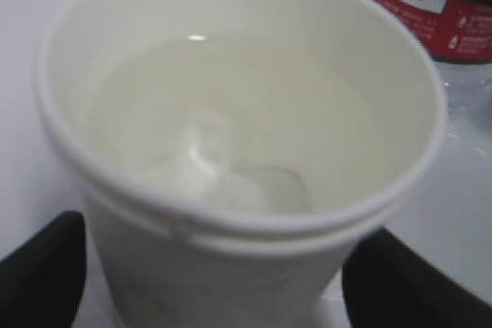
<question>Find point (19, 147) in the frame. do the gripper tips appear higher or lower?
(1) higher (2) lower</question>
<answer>2</answer>
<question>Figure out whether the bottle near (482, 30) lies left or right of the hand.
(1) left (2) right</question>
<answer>2</answer>
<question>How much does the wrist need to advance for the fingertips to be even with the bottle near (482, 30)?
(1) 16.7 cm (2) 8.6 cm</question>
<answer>2</answer>
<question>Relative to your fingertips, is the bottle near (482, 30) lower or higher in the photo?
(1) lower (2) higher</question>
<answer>2</answer>
